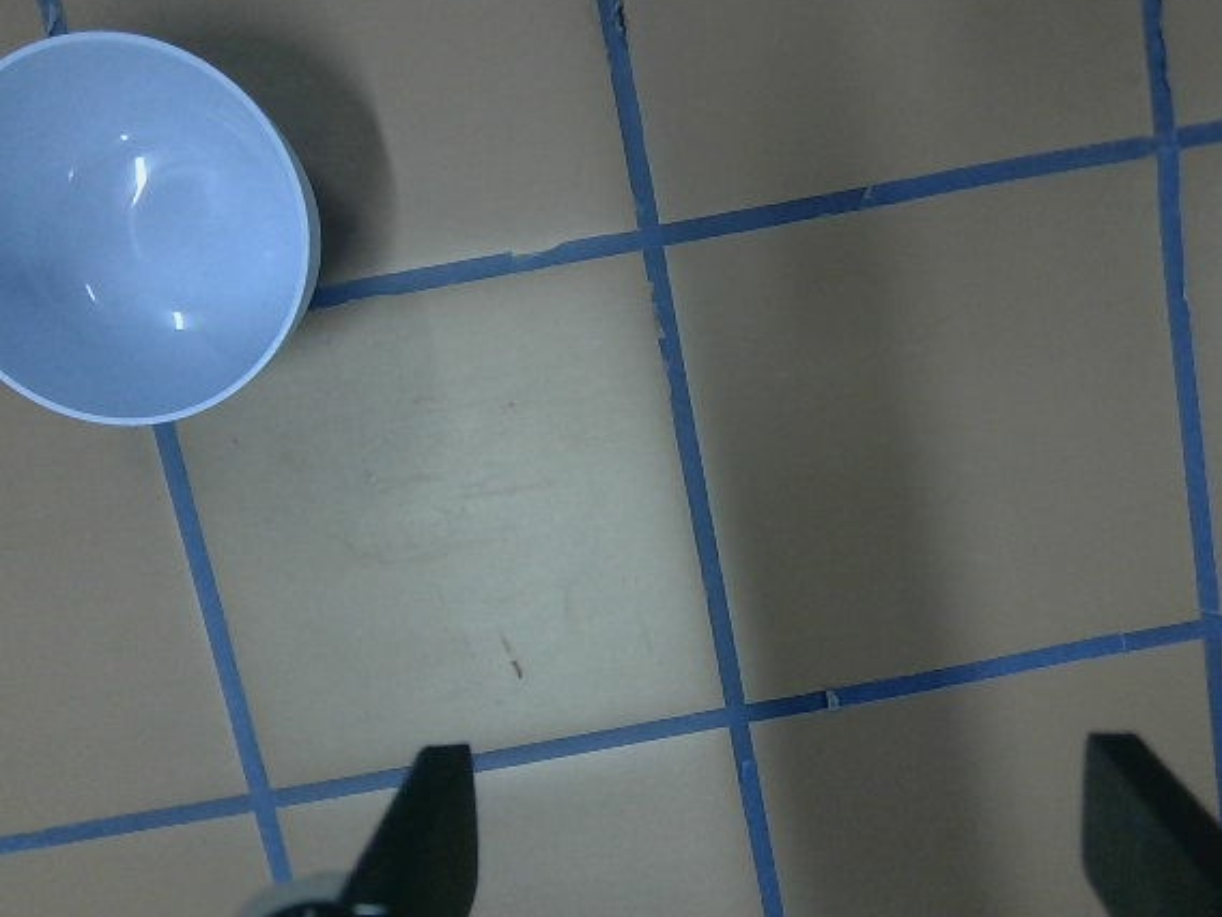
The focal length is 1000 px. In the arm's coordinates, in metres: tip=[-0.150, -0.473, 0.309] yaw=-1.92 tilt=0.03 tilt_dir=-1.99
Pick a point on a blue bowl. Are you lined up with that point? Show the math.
Blue bowl: at (151, 229)
Spot straight below the gripper: (704, 448)
Error right in the picture ≈ -0.244 m
Error up in the picture ≈ 0.108 m
Picture right, in the arm's axes = (cos(yaw), sin(yaw)) = (cos(-1.92), sin(-1.92)) = (-0.342, -0.940)
Picture up, in the arm's axes = (-sin(yaw), cos(yaw)) = (0.940, -0.342)
Move = error right × picture right + error up × picture up = -0.244 × (-0.342, -0.940) + 0.108 × (0.940, -0.342) = (0.185, 0.192) m
Target = tip + move = (-0.150, -0.473) + (0.185, 0.192) = (0.035, -0.281) m
Length of the move = √(0.185² + 0.192²) = 0.267 m
Lined up (within 0.02 m)? 0.267 ≥ 0.02, so no
